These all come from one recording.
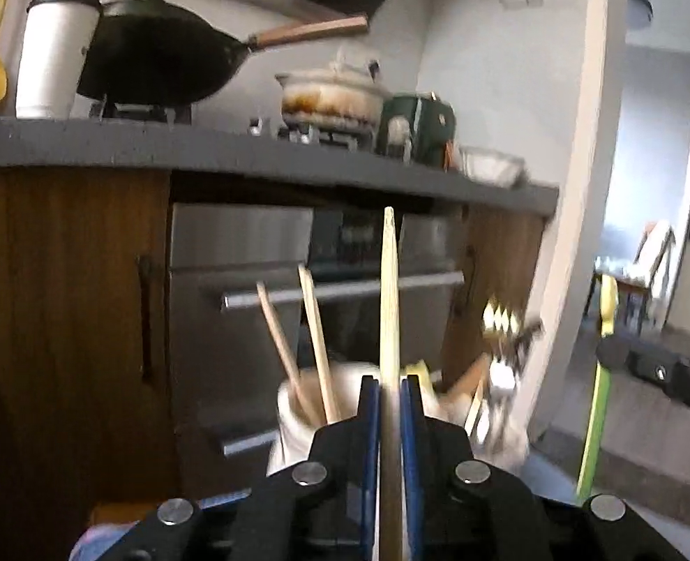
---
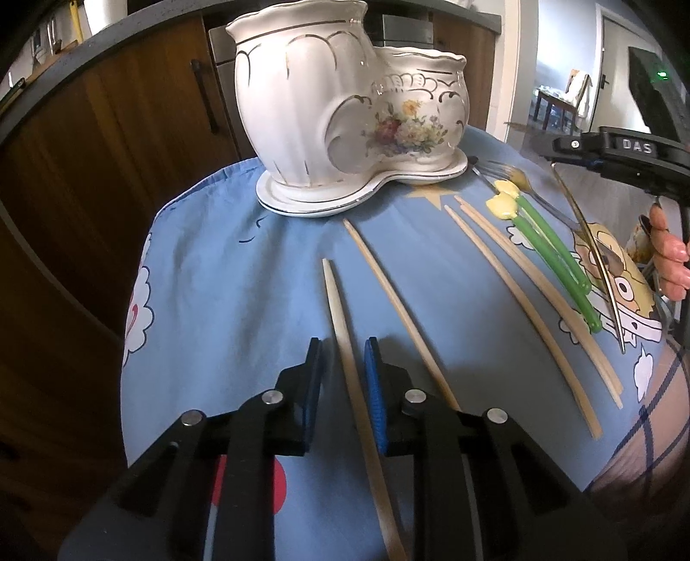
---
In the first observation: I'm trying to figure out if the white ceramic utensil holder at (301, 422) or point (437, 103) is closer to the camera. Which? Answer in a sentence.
Checking the white ceramic utensil holder at (301, 422) against point (437, 103), the one with less depth is the white ceramic utensil holder at (301, 422).
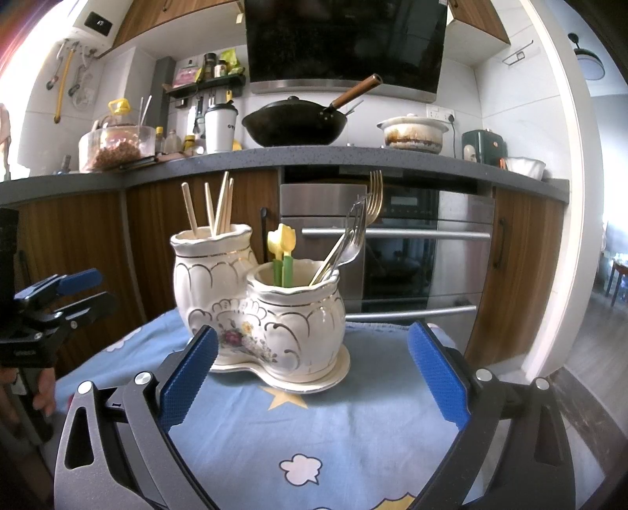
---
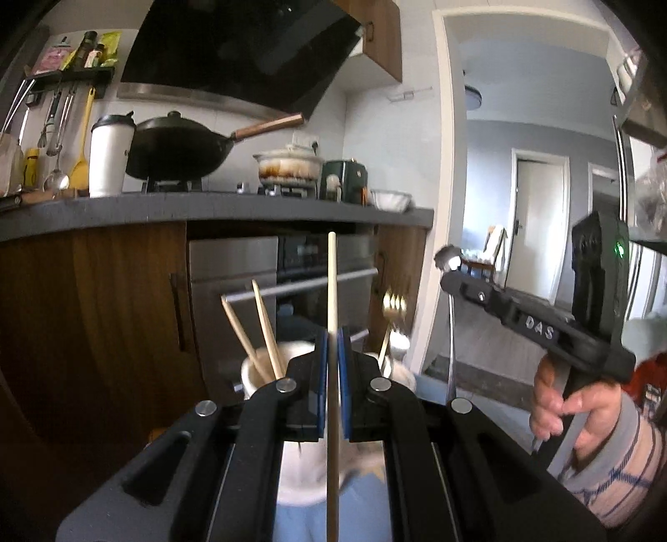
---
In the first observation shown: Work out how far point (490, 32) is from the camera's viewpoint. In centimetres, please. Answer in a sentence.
From the lens, point (490, 32) is about 119 cm away.
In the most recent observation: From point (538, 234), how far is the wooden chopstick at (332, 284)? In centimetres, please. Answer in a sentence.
Measured point to point, point (538, 234) and the wooden chopstick at (332, 284) are 399 cm apart.
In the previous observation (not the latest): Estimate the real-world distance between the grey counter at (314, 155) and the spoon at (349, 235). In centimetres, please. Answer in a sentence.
The distance separating the grey counter at (314, 155) and the spoon at (349, 235) is roughly 34 cm.
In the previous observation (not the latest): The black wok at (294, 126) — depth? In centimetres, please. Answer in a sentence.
The distance from the camera to the black wok at (294, 126) is 65 cm.
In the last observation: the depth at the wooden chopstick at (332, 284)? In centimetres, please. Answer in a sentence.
Measured from the camera, the wooden chopstick at (332, 284) is 16 cm away.
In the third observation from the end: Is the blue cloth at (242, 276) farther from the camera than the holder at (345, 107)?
Yes
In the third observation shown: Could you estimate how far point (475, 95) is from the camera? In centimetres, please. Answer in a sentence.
Relative to the camera, point (475, 95) sits at a depth of 90 cm.
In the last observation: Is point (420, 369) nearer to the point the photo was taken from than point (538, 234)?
Yes
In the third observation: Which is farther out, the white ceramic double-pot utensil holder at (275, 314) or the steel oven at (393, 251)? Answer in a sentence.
Ranking the white ceramic double-pot utensil holder at (275, 314) and the steel oven at (393, 251) by depth, the farther comes out as the steel oven.
